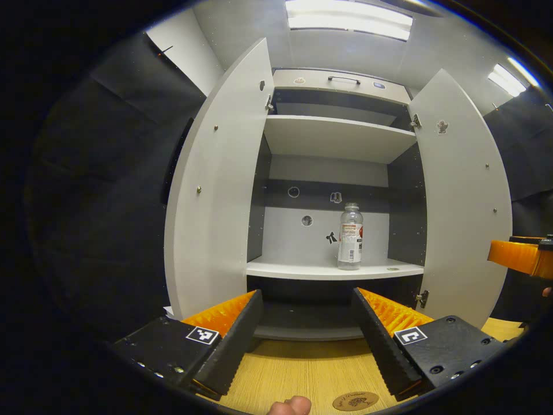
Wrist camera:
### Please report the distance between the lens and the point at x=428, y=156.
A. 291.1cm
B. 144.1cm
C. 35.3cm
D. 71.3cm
C

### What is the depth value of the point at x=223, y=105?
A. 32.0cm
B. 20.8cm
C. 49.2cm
B

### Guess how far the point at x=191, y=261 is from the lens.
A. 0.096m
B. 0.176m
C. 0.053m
B

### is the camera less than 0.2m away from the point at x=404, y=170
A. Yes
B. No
B

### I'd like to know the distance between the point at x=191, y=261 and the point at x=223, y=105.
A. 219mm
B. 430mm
A

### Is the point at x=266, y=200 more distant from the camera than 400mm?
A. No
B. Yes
B

